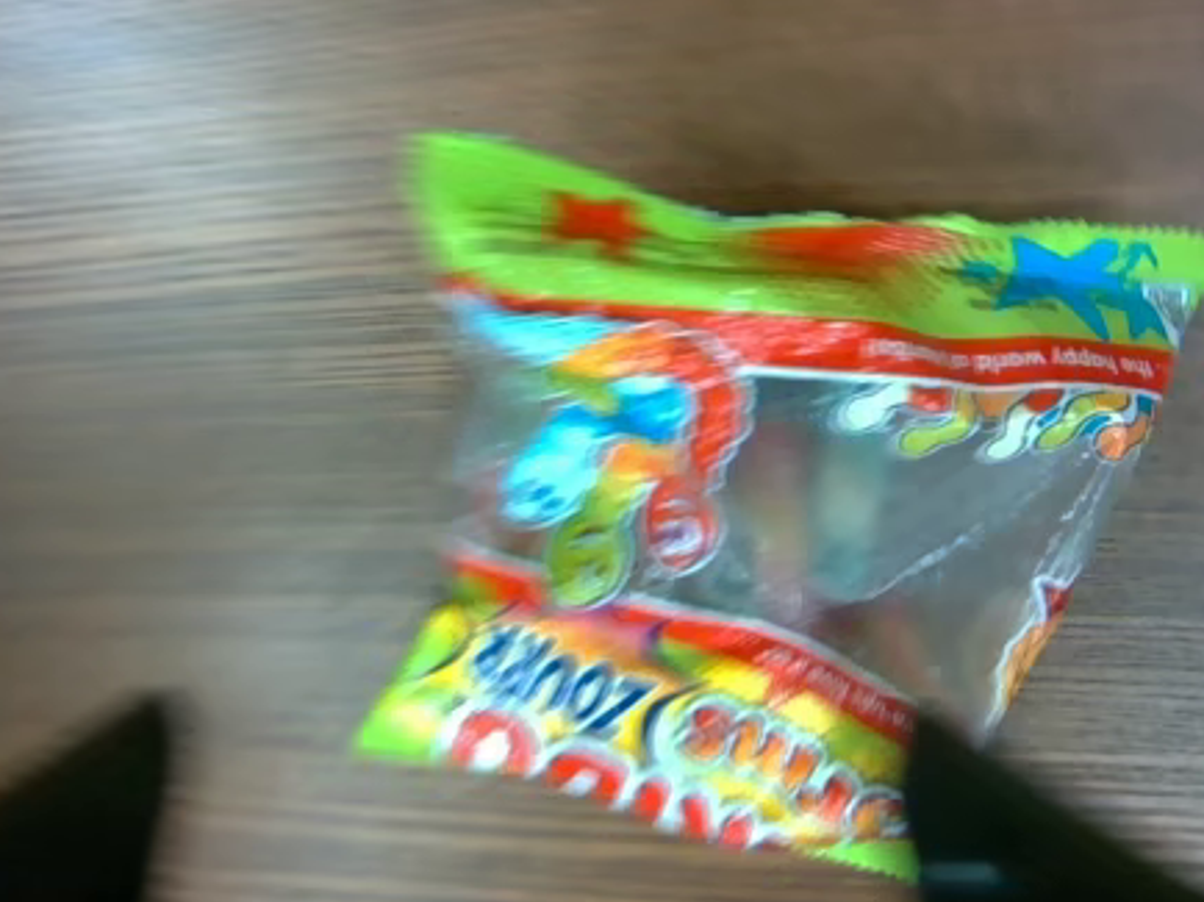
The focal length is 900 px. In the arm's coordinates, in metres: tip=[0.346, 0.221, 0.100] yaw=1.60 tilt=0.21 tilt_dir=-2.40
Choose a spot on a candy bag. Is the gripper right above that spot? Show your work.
Candy bag: at (697, 498)
Going straight down, the gripper lands at: (594, 476)
Offset right in the picture: about 0.020 m
Offset up in the picture: about -0.004 m
Picture right, in the arm's axes = (cos(yaw), sin(yaw)) = (cos(1.60), sin(1.60)) = (-0.029, 1.000)
Picture up, in the arm's axes = (-sin(yaw), cos(yaw)) = (-1.000, -0.029)
Move = offset right * picture right + offset up * picture up = 0.020 * (-0.029, 1.000) + (-0.004) * (-1.000, -0.029) = (0.003, 0.020) m
Goal = tip + move = (0.346, 0.221) + (0.003, 0.020) = (0.349, 0.241) m
Length of the move = sqrt(0.003^2 + 0.020^2) = 0.02022 m
Lined up (within 0.02 m)? 0.02022 >= 0.02, so no
